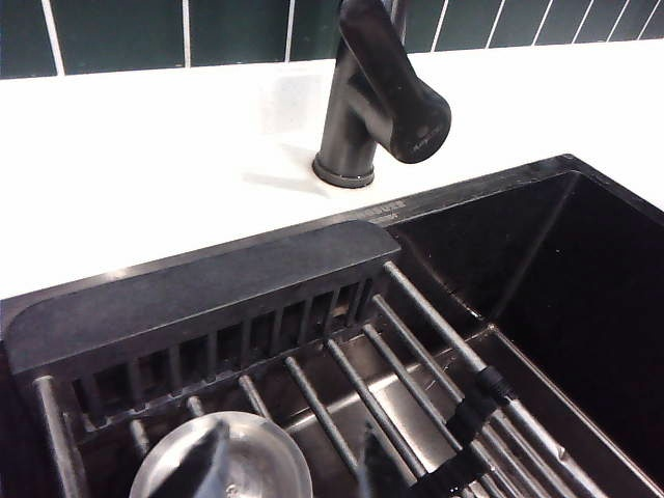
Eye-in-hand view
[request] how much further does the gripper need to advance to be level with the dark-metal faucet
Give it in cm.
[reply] about 21.1 cm
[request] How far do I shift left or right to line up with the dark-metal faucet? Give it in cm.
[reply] right by 3.0 cm
